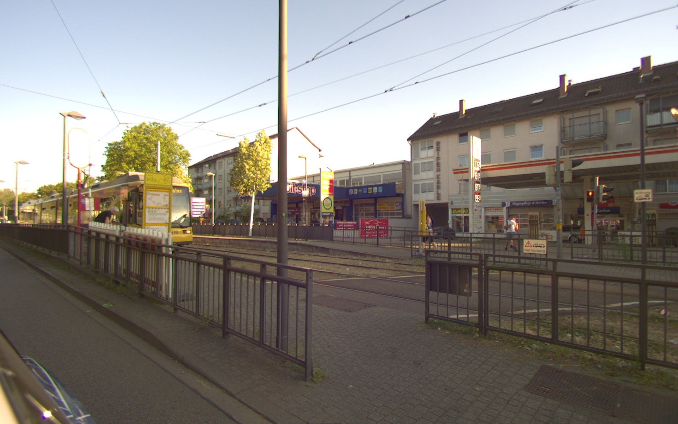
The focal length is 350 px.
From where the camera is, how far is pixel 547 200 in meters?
33.4

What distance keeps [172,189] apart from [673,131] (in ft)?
119

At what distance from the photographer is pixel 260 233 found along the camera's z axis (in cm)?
2226

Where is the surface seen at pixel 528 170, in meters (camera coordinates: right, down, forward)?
(12.21, -2.47, 22.04)

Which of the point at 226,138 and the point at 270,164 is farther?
the point at 226,138

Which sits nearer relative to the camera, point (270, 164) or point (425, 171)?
point (270, 164)

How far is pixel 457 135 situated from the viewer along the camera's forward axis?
40.0m

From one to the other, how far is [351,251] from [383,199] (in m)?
32.0

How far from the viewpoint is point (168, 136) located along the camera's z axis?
57.1 meters

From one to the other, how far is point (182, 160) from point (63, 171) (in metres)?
50.2

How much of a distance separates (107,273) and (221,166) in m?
72.3

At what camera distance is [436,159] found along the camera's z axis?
41.6 m

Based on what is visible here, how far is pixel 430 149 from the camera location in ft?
139

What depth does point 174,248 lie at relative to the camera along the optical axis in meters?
5.04

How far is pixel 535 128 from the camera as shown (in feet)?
113

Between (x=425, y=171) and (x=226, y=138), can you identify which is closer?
(x=226, y=138)

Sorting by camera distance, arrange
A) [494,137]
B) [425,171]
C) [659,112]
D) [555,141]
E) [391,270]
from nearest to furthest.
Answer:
[391,270], [659,112], [555,141], [494,137], [425,171]

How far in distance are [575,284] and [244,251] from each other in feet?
43.3

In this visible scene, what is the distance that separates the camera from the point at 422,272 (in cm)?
974

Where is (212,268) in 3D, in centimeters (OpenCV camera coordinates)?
(-362, 166, 1049)

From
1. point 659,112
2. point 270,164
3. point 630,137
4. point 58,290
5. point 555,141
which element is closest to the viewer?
point 58,290

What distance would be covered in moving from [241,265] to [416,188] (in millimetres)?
34813

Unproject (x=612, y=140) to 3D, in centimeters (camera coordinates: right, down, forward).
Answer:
(2375, -587, 3007)
